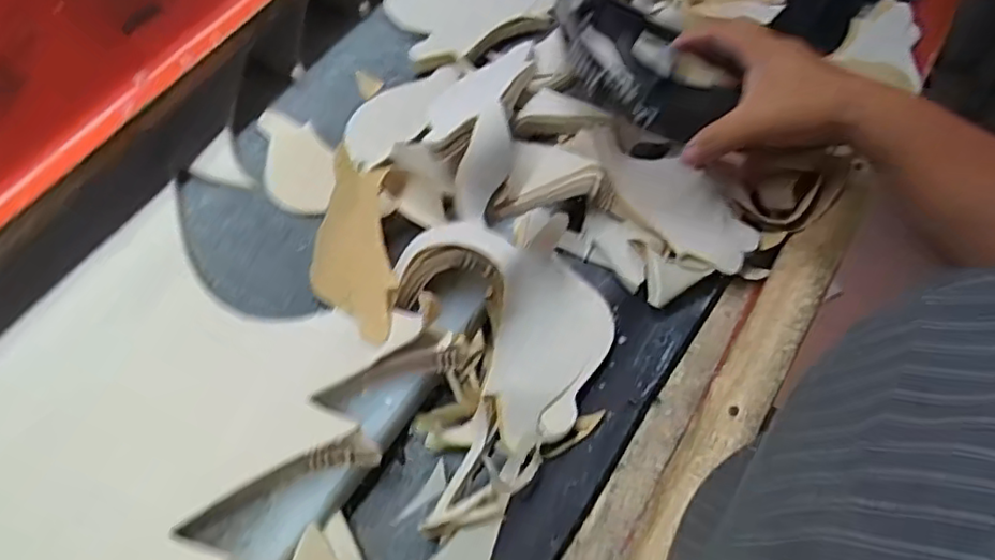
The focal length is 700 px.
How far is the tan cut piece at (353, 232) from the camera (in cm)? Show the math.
Edge pixels: (388, 167), (364, 340)
True span ≈ 13.4 cm
Span in pixels = √((388 − 364)² + (340 − 167)²) = 175 px
Distance = focal length × true span / span in pixels = 700 × 13.4 / 175 = 53.6 cm
